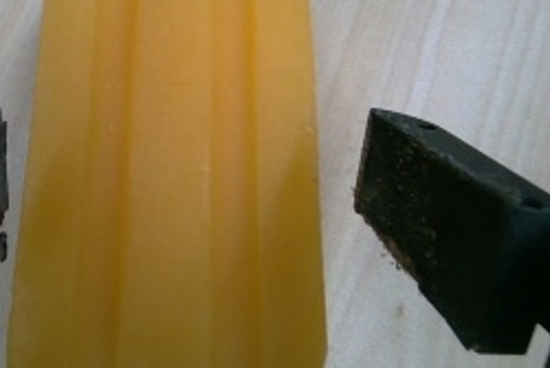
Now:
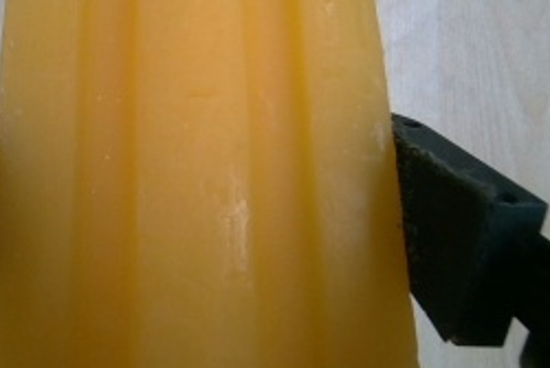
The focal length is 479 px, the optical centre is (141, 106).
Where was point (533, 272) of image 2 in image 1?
on the gripper
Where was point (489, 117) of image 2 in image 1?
out of view
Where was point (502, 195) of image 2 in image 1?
on the gripper
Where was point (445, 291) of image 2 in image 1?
on the gripper
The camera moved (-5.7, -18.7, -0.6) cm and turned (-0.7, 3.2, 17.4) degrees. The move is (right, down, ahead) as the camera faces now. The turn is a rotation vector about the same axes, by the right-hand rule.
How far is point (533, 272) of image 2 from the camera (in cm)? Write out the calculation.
Same point in image 1: it moves with the camera, so can't triangulate
Estimated depth ≈ 6.5 cm
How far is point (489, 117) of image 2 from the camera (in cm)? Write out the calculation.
Same point in image 1: out of view, so can't triangulate
Estimated depth ≈ 19.3 cm
